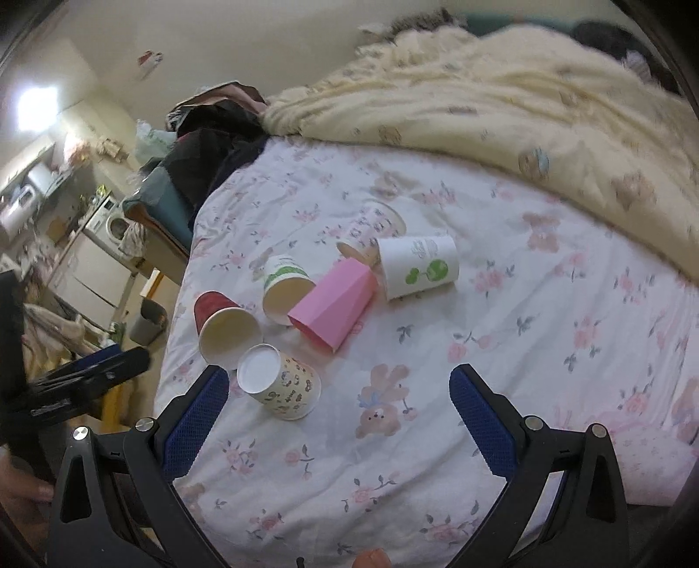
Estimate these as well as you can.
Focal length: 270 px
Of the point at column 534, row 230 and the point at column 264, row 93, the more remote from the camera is the point at column 264, row 93.
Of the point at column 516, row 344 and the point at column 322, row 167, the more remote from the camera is the point at column 322, row 167.
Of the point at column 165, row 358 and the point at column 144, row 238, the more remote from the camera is the point at column 144, row 238.
